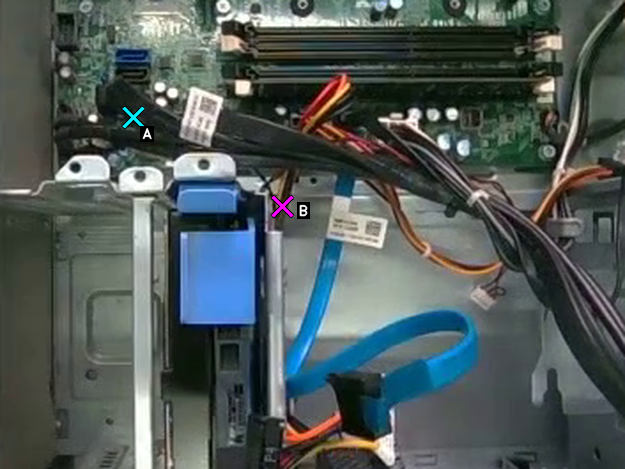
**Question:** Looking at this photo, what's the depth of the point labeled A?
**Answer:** 282 mm

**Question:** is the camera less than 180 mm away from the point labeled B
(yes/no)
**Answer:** No

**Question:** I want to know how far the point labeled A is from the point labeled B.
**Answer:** 71 mm

